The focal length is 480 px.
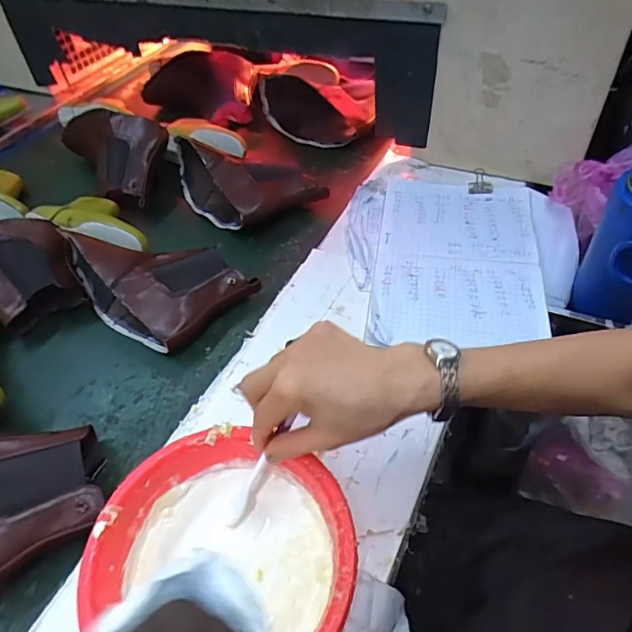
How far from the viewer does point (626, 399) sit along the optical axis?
1.177 ft

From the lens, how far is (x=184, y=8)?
2.615 feet

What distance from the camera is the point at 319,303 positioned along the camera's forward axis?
1.940ft

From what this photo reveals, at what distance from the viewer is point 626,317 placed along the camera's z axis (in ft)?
1.797

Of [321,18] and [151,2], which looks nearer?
[321,18]

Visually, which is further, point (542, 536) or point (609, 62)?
point (609, 62)

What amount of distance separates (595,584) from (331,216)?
57.3 cm

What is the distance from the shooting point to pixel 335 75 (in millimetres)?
975

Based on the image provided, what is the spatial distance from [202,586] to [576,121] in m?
0.732

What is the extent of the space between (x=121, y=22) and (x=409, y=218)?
2.202 ft

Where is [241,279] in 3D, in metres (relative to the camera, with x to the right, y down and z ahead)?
(-0.097, -0.048, 0.627)

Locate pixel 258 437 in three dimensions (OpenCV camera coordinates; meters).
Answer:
(-0.045, 0.093, 0.367)

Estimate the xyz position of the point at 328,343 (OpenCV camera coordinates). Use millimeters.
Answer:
(9, 20, 344)

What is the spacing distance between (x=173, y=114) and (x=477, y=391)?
103.3 cm

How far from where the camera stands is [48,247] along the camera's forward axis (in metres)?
0.653

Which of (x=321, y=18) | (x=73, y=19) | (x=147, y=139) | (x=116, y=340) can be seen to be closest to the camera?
(x=116, y=340)

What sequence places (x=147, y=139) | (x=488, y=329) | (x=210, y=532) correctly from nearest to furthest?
(x=210, y=532)
(x=488, y=329)
(x=147, y=139)

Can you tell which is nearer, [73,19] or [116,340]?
[116,340]

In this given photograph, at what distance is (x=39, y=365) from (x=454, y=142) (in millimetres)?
669

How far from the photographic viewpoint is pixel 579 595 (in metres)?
0.382

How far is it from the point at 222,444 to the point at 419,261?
354 mm

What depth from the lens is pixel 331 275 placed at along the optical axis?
61.8 cm

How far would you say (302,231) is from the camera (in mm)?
742
